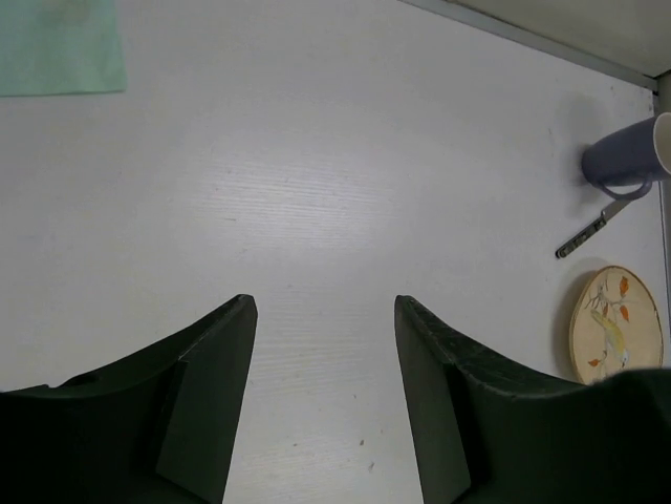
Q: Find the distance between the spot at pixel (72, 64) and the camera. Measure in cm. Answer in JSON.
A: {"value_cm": 32.6}
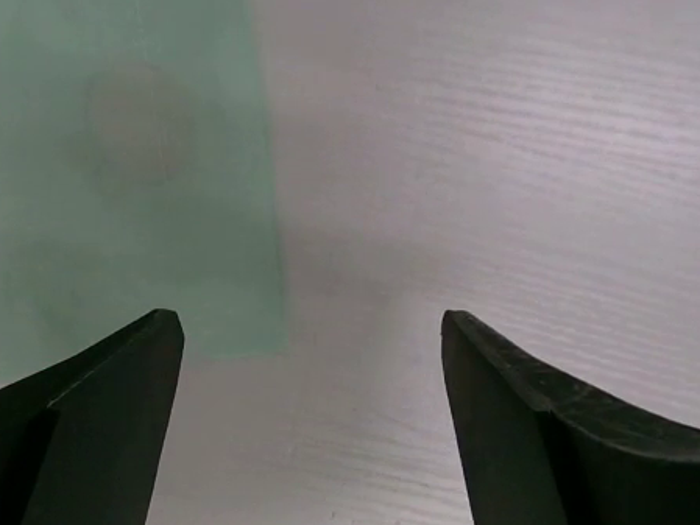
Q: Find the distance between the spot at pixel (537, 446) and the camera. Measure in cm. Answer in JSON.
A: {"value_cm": 7.8}
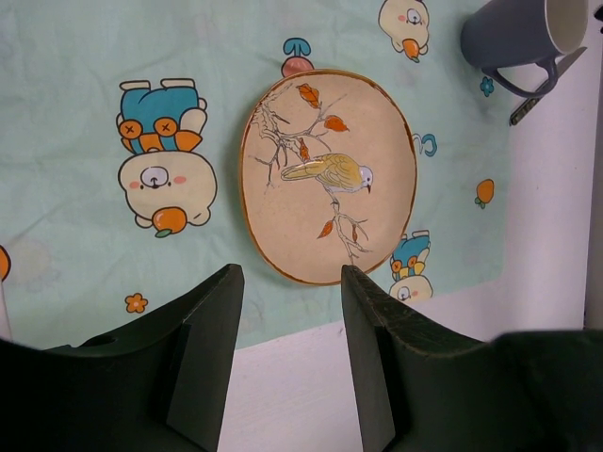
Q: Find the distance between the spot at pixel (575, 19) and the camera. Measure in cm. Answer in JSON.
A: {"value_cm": 37.8}
